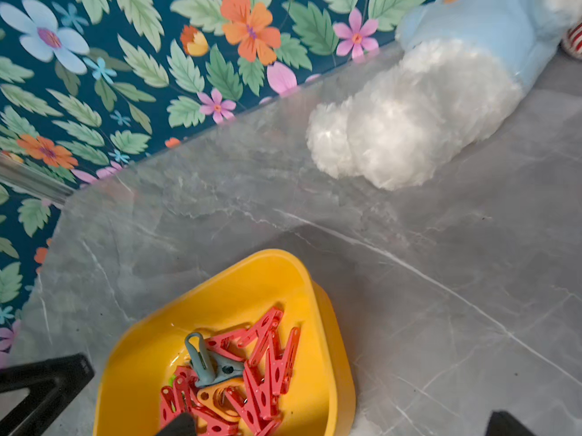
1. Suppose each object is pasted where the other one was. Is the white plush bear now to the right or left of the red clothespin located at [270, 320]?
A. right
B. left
B
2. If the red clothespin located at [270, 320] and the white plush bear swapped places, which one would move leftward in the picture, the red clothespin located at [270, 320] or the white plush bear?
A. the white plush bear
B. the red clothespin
A
